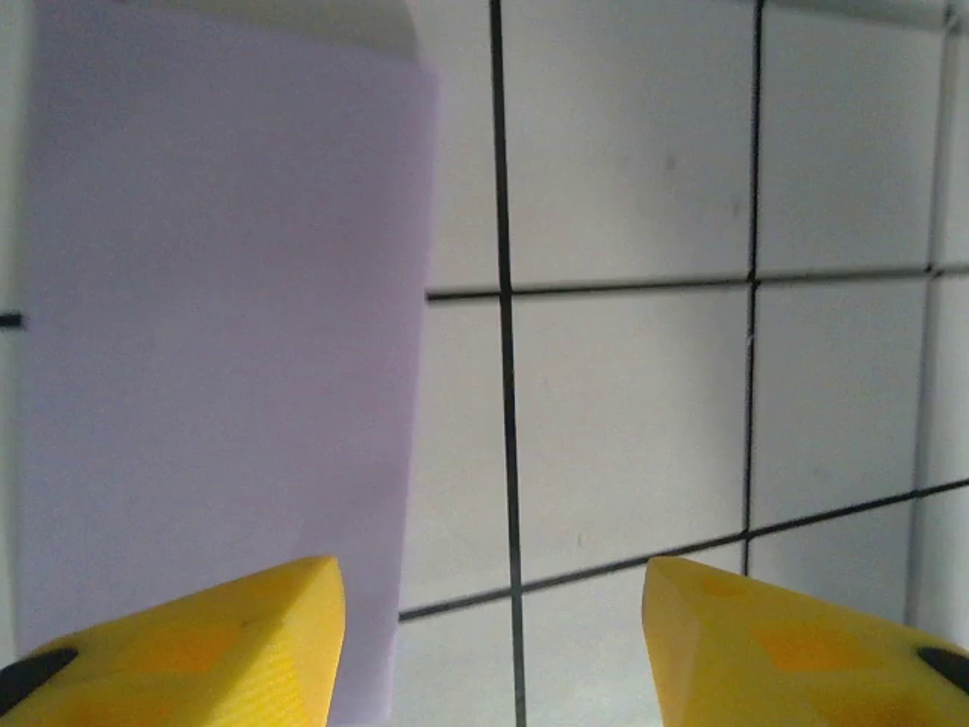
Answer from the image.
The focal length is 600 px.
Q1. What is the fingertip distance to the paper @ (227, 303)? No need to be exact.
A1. That's about 0.11m.

